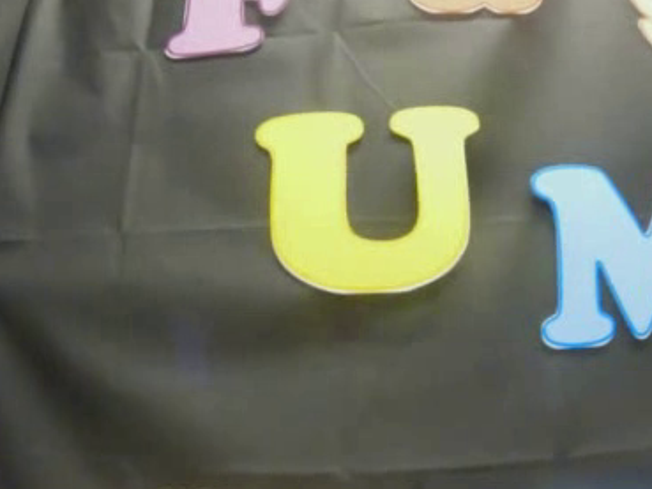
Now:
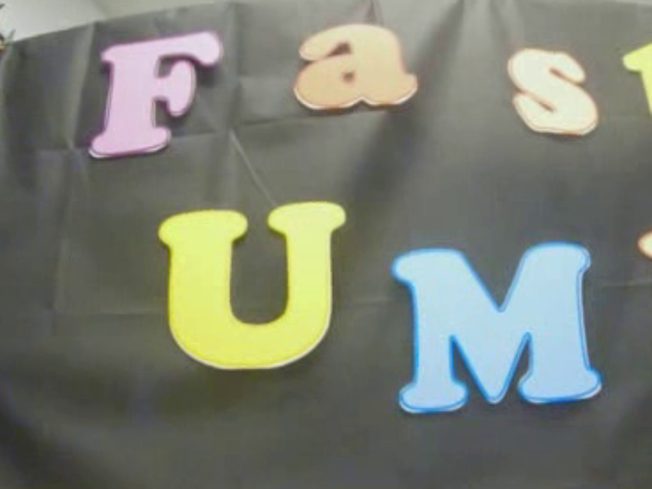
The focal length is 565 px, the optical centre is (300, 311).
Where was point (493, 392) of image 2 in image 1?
[641, 327]
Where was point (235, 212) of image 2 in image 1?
[349, 114]
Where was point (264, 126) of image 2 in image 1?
[373, 28]
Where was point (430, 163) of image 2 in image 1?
[559, 78]
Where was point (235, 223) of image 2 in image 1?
[350, 125]
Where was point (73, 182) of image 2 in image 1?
[145, 86]
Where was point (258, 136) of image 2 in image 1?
[368, 38]
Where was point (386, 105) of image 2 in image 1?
[510, 14]
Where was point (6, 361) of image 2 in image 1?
[61, 290]
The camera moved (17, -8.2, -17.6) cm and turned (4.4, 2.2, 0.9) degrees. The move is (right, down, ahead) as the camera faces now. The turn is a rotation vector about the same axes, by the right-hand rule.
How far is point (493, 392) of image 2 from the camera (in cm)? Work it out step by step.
Same point in image 1: (641, 327)
Lens distortion: too large to triangulate
Depth by eye ≈ 96.6 cm
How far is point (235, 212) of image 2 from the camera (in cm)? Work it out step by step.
Same point in image 1: (349, 114)
Lens distortion: too large to triangulate
Depth by eye ≈ 111.0 cm
